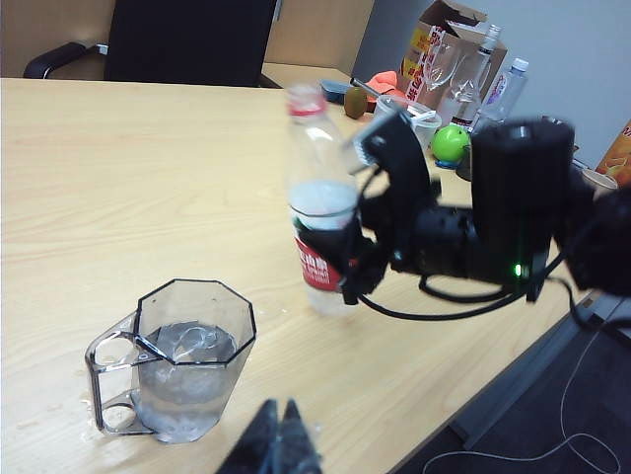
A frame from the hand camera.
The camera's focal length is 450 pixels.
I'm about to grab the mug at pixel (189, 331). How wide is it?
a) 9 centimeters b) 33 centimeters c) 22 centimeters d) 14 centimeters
a)
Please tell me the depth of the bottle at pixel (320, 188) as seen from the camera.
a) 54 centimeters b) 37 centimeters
b)
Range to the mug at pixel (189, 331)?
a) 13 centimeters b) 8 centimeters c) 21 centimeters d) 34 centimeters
d)
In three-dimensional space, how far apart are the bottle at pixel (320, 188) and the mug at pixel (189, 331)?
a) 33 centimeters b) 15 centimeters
b)
